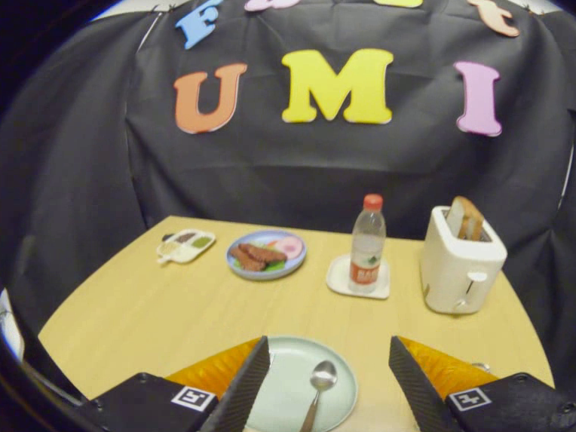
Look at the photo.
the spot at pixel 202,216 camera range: 96cm
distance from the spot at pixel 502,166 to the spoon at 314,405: 87cm
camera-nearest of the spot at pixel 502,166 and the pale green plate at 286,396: the pale green plate at 286,396
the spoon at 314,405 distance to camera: 24cm
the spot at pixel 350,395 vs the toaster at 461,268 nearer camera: the spot at pixel 350,395
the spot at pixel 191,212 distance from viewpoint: 97cm
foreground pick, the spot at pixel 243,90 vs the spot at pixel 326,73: the spot at pixel 326,73
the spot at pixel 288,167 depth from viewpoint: 78cm
